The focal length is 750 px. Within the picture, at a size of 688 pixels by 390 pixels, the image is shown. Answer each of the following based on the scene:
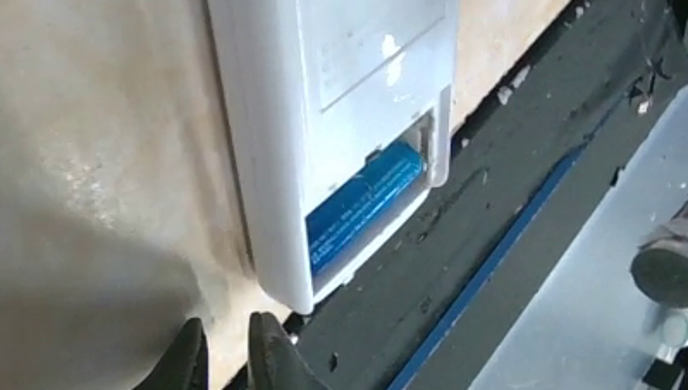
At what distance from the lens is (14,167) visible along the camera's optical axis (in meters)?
0.099

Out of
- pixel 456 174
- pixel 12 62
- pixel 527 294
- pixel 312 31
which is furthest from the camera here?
pixel 527 294

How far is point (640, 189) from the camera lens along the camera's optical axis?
0.404 meters

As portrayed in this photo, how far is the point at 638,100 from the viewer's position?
32.4 cm

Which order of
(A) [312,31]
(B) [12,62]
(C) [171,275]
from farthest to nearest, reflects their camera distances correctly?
(C) [171,275] > (A) [312,31] > (B) [12,62]

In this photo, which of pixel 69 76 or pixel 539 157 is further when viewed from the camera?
pixel 539 157

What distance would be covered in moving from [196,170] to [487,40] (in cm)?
10.7

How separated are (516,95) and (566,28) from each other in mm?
31

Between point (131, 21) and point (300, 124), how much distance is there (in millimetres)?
31

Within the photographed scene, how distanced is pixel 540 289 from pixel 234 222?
21.0cm

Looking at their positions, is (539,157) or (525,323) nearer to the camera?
(539,157)

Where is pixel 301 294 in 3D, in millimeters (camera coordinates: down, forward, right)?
(20, 147, -9)

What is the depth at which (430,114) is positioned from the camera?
16.7cm

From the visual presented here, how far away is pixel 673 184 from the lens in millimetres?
465

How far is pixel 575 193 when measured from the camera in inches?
12.25

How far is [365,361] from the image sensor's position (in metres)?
0.218

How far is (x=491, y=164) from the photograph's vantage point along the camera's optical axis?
0.788ft

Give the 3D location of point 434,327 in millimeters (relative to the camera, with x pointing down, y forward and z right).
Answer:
(44, 250, 29)

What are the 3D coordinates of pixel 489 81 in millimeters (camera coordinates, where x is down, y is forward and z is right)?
(-32, 220, 40)

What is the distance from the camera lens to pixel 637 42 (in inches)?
12.25

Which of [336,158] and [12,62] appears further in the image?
[336,158]

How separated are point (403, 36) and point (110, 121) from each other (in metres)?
0.055
